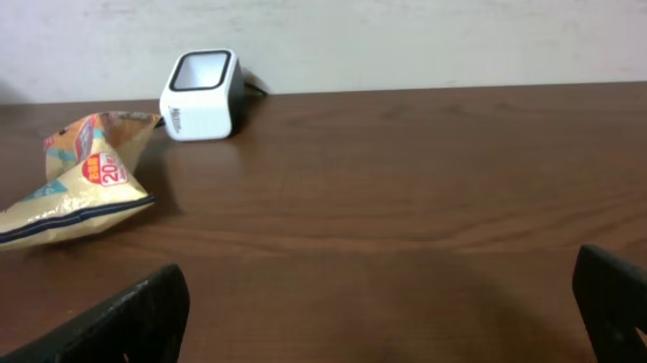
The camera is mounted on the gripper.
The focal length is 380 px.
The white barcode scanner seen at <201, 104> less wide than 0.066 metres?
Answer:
no
